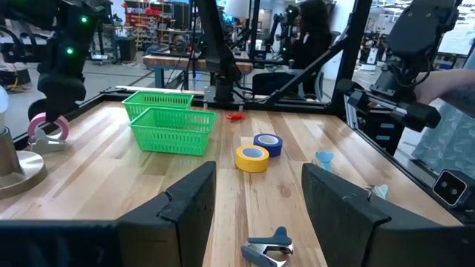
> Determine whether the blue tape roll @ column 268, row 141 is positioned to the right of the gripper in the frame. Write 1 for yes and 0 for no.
1
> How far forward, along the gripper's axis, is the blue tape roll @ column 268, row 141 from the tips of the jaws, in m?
0.380
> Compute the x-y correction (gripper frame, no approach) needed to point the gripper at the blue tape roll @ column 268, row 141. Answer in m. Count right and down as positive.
(0.050, 0.130)
